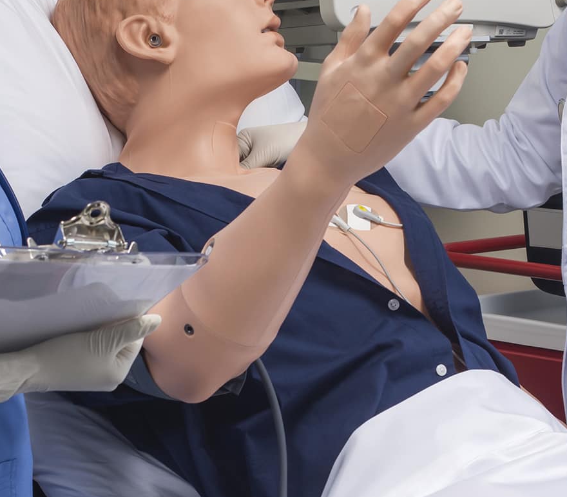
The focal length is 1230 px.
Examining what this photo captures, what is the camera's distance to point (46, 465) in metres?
1.64

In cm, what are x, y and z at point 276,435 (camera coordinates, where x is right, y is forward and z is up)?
(-1, 154, -23)

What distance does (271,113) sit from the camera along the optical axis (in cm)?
214

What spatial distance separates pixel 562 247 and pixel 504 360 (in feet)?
0.76

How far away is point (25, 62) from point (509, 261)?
3.15 ft

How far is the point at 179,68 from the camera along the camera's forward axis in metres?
1.77

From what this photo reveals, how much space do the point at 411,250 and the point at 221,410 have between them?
37 centimetres

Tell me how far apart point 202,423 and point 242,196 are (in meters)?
0.31

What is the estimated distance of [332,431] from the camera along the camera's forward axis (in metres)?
1.58

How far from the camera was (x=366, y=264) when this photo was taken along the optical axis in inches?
68.9

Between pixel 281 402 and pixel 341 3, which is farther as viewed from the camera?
pixel 341 3

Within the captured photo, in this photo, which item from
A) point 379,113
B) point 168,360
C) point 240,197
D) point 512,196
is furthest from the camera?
point 512,196

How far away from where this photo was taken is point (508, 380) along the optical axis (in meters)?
1.71

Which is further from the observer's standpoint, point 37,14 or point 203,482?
point 37,14

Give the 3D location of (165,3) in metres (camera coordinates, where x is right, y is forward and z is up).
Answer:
(-0.17, 1.78, 0.36)

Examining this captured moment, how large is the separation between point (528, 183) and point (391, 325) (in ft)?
1.85

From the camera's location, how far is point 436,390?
1.51 meters

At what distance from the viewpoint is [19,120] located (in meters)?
1.78

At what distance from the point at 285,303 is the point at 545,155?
89 cm

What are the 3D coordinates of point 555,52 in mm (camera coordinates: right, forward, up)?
(449, 2001, 322)

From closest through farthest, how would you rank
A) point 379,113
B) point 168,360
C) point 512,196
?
point 379,113 < point 168,360 < point 512,196

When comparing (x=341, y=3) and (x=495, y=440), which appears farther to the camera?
(x=341, y=3)

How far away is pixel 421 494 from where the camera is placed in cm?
137
